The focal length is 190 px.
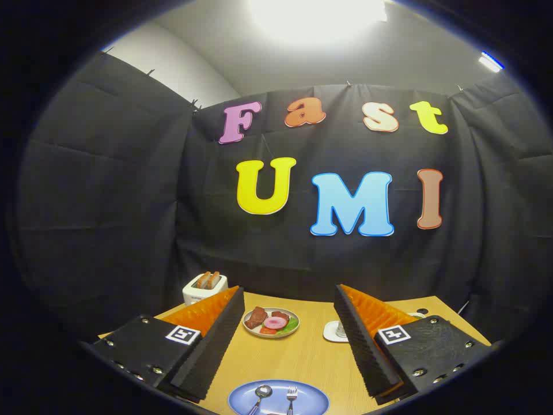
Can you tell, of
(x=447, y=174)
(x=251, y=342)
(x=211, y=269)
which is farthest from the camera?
(x=211, y=269)

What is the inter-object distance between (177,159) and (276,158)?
25.69 inches

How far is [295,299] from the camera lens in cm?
77.0

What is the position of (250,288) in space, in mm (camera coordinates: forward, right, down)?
(836, -139, 459)

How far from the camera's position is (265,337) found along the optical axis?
0.451m

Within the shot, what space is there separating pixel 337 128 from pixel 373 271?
30.08 inches

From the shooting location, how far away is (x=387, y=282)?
65.3cm

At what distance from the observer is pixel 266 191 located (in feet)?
2.781

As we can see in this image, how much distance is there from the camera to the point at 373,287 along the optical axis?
0.669 m

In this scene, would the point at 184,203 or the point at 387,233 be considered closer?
the point at 387,233

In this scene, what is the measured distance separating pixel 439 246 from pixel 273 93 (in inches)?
50.35

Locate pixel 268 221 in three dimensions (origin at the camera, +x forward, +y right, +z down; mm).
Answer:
(829, -35, 72)

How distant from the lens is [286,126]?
2.749 ft

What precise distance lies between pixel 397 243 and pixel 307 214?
425 millimetres

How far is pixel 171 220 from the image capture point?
981 mm

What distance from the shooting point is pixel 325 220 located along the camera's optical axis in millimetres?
746

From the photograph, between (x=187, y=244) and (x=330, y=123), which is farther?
(x=187, y=244)

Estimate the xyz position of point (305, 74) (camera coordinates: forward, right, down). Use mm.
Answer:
(1347, 235, -1509)

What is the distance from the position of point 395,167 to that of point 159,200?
122.3 centimetres

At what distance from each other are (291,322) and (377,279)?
0.426 metres

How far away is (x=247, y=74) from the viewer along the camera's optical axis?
1.418 m

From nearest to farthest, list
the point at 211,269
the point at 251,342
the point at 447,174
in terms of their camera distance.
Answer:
the point at 251,342
the point at 447,174
the point at 211,269

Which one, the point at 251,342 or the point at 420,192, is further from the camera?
the point at 420,192
